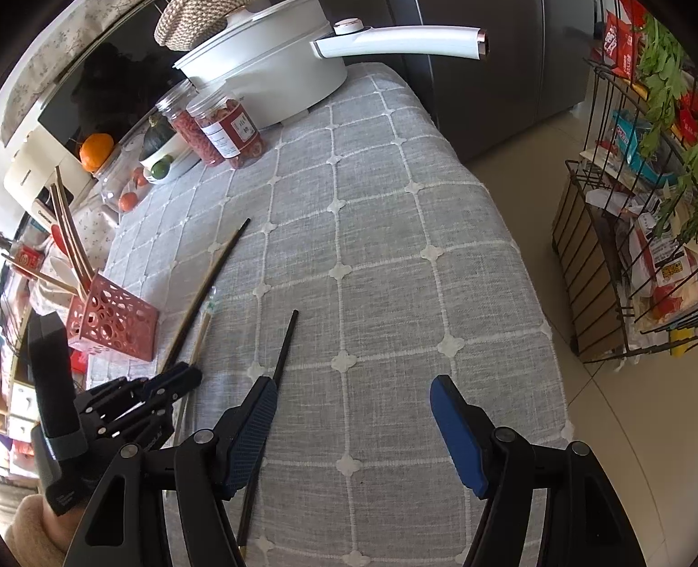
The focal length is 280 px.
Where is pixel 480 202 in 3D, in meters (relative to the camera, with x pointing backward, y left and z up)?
(-0.208, -0.108, 0.069)

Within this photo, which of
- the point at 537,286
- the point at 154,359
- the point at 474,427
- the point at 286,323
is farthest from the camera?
the point at 537,286

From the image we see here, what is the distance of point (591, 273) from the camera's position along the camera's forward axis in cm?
28.9

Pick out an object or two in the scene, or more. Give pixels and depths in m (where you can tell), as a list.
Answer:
- wire rack (638, 225)
- holder (112, 320)
- single black chopstick (285, 343): 0.201 m
- white pot (272, 75): 0.274 m

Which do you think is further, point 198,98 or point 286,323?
point 198,98

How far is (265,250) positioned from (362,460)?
0.641 ft

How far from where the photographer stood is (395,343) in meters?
0.178

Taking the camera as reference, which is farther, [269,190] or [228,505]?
[269,190]

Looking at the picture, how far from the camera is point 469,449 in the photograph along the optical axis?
2.67 inches

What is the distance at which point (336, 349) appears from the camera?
190 millimetres

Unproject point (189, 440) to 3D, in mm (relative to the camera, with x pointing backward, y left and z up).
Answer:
(-65, 50, -47)

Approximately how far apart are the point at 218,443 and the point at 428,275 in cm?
16.6

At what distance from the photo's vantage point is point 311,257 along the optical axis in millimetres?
232

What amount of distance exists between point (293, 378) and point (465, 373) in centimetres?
11.8

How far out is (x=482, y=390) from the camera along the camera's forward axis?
0.145m

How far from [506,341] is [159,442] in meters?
0.233

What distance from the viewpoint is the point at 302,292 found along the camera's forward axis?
219 mm

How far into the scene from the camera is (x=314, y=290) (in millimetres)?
217
